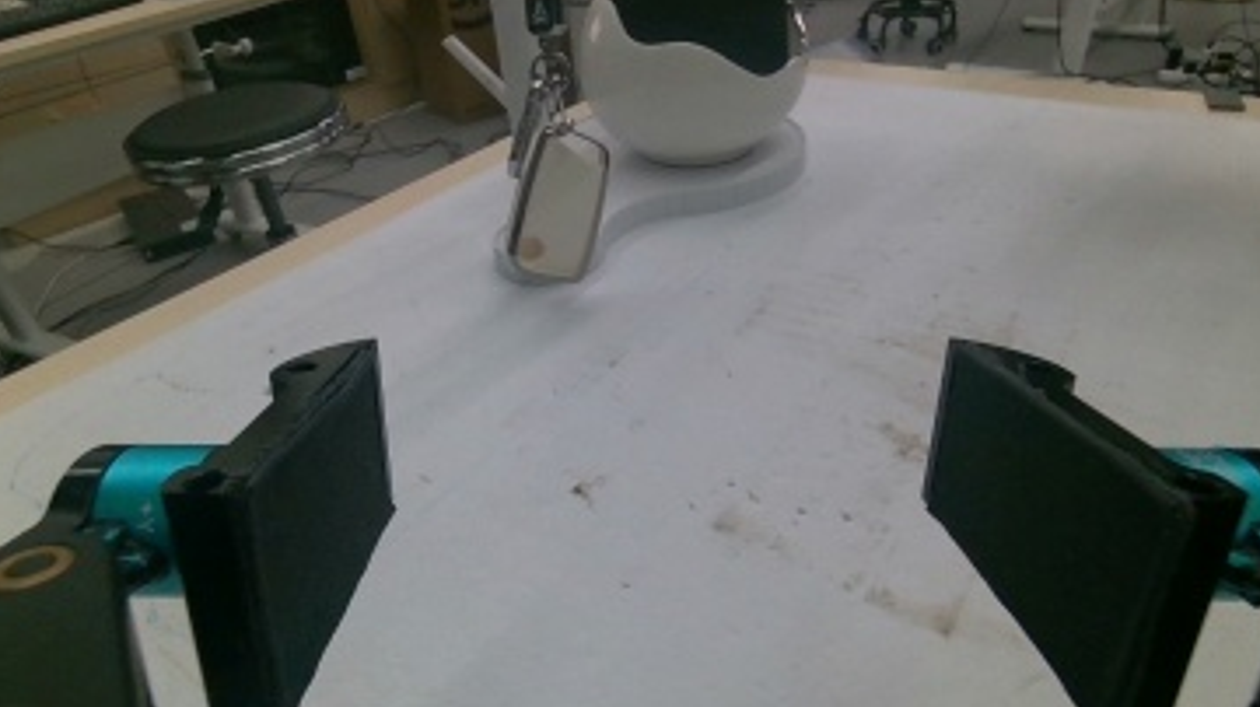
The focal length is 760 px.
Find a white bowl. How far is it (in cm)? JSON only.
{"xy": [687, 106], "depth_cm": 40.8}
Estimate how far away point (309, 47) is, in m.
2.45
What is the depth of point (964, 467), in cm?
9.5
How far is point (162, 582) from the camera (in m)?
0.07
